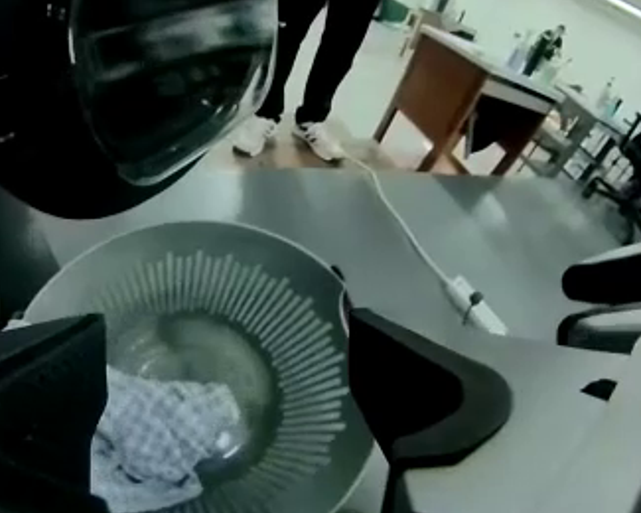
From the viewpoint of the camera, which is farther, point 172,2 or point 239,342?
point 239,342

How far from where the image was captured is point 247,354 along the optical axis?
21.34 inches

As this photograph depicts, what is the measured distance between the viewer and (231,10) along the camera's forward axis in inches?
9.74

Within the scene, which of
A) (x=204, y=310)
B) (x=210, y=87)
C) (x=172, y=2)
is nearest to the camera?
(x=172, y=2)

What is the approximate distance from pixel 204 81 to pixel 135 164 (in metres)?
0.126

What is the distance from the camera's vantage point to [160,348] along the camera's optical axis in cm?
49.1

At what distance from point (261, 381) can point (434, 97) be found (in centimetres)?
111.7

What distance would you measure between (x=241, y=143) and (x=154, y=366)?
0.791 meters

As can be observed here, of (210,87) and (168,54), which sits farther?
(210,87)

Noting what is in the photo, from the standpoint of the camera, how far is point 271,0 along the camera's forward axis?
0.304 m

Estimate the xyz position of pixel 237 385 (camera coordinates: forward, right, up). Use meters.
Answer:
(0.520, -0.133, -0.232)

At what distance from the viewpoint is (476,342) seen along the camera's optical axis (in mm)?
762

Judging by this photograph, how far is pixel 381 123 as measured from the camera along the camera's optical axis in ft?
4.460

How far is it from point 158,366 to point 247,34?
0.544m

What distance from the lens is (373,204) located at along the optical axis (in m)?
0.933

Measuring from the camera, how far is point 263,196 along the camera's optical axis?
2.605 ft

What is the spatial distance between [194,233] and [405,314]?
549 mm

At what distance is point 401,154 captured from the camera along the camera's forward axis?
1429 mm

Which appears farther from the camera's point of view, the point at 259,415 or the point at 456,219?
the point at 456,219

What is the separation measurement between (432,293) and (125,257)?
2.358ft

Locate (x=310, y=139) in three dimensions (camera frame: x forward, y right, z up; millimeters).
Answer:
(1156, -24, 465)

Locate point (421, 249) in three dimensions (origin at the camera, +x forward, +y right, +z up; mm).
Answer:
(876, 281, 13)

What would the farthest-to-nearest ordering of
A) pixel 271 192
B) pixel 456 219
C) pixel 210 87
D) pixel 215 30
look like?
1. pixel 456 219
2. pixel 271 192
3. pixel 210 87
4. pixel 215 30
